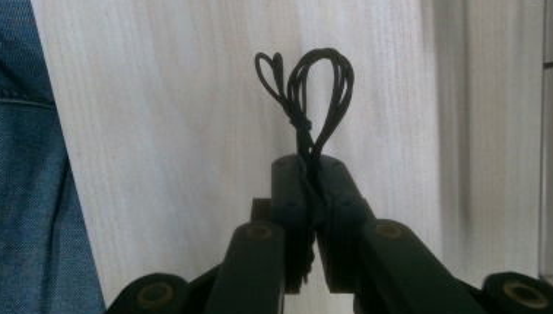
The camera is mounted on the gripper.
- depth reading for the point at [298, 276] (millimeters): 77
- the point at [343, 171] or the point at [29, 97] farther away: point at [29, 97]
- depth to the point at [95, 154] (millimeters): 141
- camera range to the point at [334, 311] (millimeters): 151
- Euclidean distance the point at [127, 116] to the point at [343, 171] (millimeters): 97
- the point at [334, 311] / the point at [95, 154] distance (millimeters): 132
